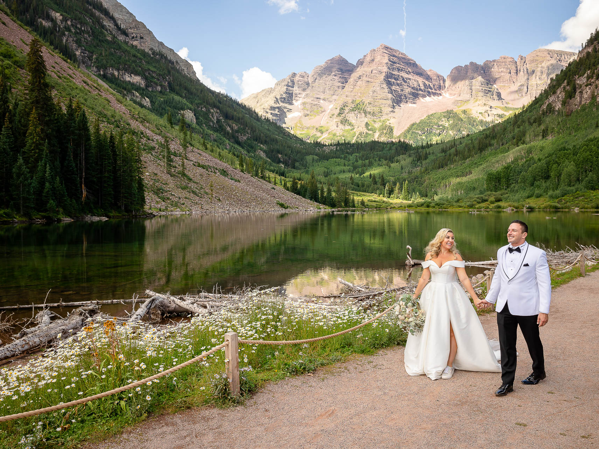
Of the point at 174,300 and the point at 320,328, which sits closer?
the point at 320,328

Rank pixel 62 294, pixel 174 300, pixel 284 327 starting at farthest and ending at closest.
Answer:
pixel 62 294
pixel 174 300
pixel 284 327

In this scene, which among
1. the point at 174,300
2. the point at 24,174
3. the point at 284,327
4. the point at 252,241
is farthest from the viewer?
the point at 24,174

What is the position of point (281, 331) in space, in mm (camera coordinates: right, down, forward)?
(-495, 2927, 9633)

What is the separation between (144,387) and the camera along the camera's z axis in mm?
6300

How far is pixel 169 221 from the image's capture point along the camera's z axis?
6868 centimetres

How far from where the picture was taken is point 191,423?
574 cm

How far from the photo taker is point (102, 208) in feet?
240

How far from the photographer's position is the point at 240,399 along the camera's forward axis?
640 cm

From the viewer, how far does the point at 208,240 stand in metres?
41.7

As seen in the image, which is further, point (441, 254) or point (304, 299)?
point (304, 299)

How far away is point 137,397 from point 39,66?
79175 mm

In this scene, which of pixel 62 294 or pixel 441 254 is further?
pixel 62 294

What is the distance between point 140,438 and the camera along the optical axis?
5.38 meters

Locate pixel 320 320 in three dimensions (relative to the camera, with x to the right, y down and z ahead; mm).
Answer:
(635, 2887, 10521)

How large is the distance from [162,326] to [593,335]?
1331 cm

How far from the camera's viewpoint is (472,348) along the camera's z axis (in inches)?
286

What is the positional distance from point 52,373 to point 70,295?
13.6 meters

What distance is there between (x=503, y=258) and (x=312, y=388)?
4.43 metres

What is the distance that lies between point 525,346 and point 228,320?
798 centimetres

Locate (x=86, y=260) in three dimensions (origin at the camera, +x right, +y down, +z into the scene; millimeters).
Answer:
(-16448, 2761, 27437)

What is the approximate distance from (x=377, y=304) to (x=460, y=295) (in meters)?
6.40

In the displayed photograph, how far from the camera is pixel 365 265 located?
96.4 feet
